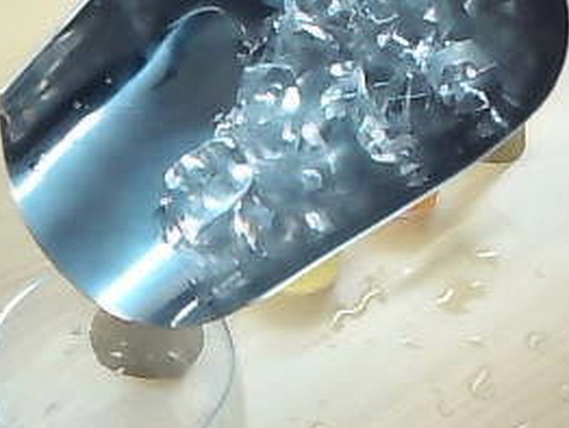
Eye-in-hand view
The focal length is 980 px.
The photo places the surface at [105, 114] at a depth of 26.3cm.
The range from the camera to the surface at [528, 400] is 50.3cm.
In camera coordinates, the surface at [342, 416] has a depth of 48.6cm.
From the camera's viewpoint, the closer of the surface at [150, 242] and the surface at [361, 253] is the surface at [150, 242].
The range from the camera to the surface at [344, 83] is 27.5cm.
